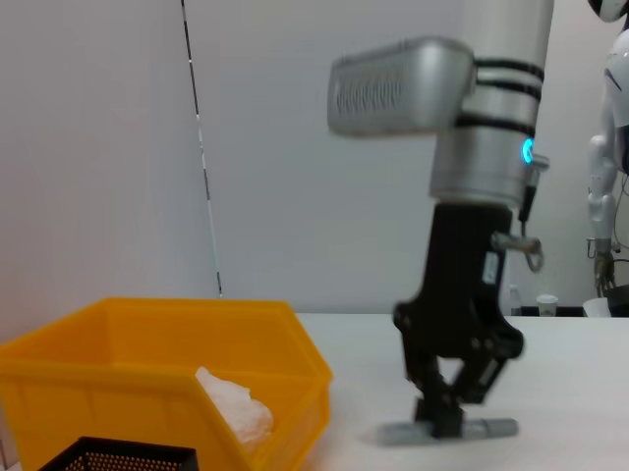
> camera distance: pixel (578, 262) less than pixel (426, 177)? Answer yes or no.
No.
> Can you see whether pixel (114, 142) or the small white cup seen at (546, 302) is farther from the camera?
small white cup seen at (546, 302)
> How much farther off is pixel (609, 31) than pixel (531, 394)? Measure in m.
1.55
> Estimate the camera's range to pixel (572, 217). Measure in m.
2.23
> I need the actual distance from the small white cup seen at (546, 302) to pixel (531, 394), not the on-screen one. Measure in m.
1.94
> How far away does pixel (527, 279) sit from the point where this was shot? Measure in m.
2.34
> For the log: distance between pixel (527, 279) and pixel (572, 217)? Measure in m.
0.29
